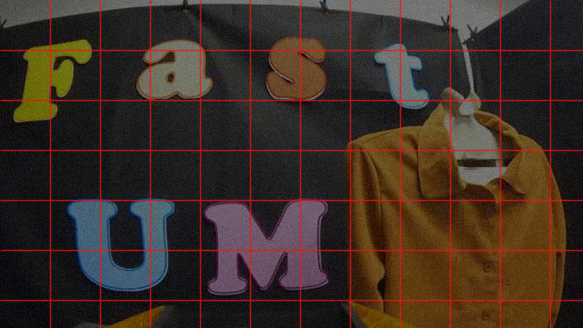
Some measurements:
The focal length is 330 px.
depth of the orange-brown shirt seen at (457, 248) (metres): 0.429
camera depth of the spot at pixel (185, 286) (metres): 0.840
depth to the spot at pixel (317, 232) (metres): 0.932
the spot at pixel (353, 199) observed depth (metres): 0.461
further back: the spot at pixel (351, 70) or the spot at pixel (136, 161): spot at pixel (351, 70)
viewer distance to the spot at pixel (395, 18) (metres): 1.160
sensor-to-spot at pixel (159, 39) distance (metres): 0.948
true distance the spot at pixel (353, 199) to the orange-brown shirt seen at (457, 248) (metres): 0.179
